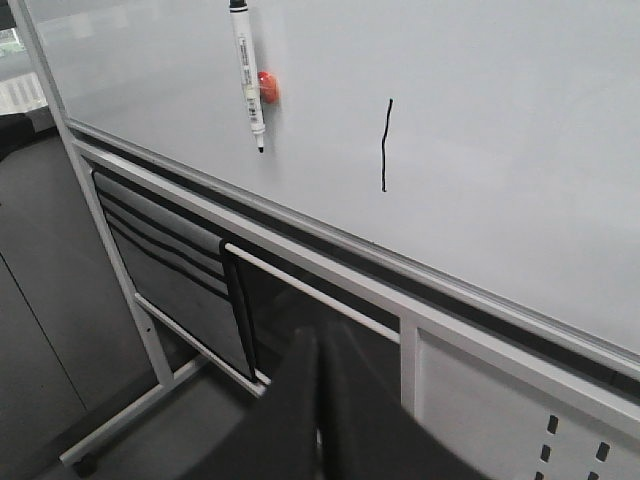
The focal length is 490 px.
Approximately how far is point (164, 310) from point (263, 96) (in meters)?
0.685

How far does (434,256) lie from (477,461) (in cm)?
25.6

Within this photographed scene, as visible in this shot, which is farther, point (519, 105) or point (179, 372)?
point (179, 372)

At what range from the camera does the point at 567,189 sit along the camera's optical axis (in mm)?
313

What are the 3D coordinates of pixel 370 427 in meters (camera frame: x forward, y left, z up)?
(0.073, -0.007, -0.029)

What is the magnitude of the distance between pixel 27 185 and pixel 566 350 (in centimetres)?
92.6

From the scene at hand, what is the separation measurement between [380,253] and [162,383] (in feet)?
3.550

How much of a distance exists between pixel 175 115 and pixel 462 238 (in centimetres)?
39.4

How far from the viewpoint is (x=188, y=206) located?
0.686 metres

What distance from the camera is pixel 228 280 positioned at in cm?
71.5

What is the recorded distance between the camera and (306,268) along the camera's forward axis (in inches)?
21.36

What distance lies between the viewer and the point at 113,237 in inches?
39.92

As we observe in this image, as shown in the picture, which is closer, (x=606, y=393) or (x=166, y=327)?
(x=606, y=393)

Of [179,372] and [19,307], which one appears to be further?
[179,372]

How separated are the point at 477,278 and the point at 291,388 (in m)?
0.333

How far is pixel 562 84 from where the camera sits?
0.287 metres

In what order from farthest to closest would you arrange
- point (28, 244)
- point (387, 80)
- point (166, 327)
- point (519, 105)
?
point (166, 327) → point (28, 244) → point (387, 80) → point (519, 105)

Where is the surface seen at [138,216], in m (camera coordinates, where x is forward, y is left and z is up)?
(0.836, 0.316, 0.022)

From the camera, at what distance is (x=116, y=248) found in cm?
104.0

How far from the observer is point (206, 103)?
544 millimetres

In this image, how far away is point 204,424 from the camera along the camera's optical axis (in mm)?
1314

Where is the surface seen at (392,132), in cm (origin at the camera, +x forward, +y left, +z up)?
(38.3, -5.4, 7.6)

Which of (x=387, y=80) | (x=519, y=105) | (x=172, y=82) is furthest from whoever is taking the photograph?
(x=172, y=82)
